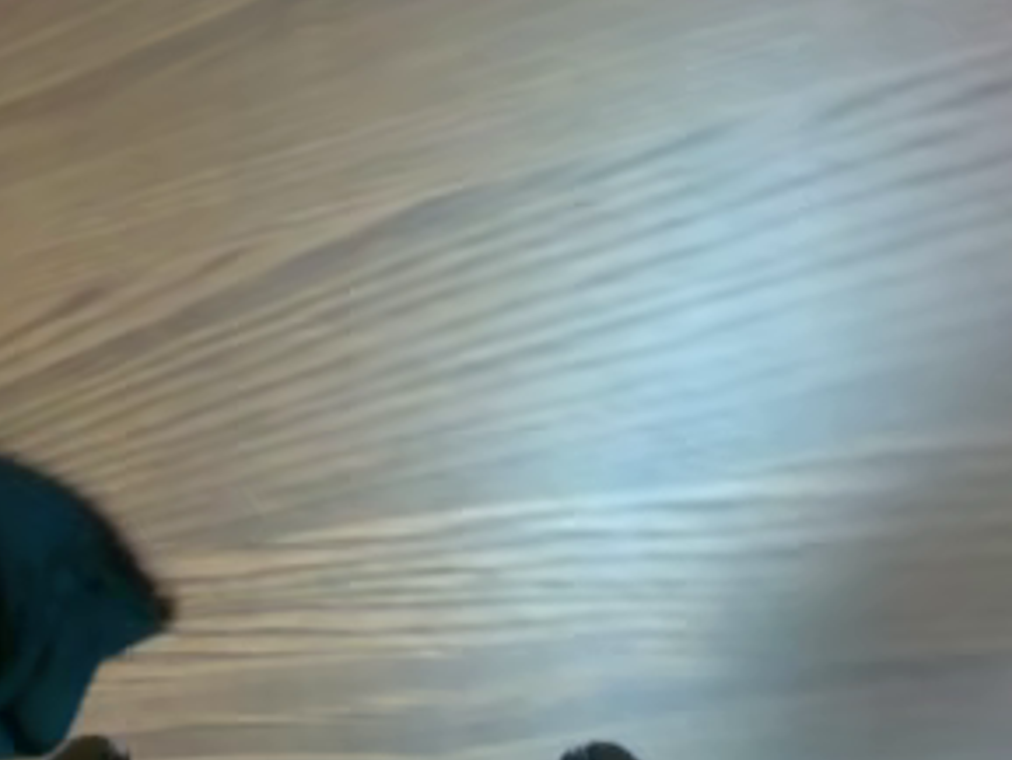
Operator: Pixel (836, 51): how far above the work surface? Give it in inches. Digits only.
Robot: 0.0
